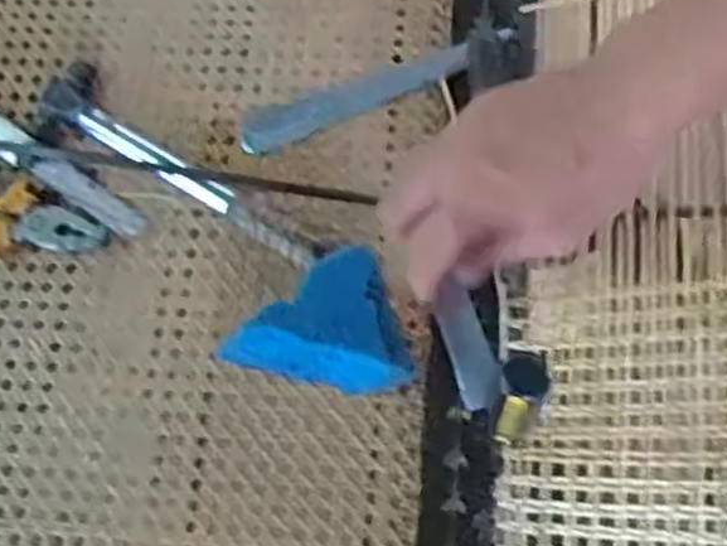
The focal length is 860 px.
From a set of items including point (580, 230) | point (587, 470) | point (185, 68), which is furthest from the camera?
point (185, 68)

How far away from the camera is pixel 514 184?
0.389m

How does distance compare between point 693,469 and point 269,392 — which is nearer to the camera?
point 693,469

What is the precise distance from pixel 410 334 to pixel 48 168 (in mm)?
250

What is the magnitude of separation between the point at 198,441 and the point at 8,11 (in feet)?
1.085

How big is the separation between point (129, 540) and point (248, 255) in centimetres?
17.7

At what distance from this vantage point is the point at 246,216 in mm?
513

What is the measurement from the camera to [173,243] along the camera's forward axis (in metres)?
0.532

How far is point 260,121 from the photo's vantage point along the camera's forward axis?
0.558m

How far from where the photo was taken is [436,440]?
488 mm

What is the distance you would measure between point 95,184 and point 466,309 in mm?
248

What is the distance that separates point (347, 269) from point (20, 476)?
0.732ft

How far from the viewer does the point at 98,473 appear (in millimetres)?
494

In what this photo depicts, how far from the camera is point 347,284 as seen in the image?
0.470 m

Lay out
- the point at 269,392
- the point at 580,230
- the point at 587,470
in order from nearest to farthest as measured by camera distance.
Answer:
the point at 580,230 < the point at 587,470 < the point at 269,392

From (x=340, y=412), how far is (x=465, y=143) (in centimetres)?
17.7

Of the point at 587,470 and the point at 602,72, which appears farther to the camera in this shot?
the point at 587,470

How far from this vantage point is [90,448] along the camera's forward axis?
19.65 inches

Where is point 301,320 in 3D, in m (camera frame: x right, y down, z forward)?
(-0.033, 0.026, 0.460)

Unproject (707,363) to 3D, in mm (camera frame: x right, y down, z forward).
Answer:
(177, 47, 439)

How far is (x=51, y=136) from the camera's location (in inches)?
21.87

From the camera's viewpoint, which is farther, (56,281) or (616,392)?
(56,281)

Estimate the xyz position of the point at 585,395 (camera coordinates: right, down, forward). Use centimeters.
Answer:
(12.1, 6.7, 46.6)
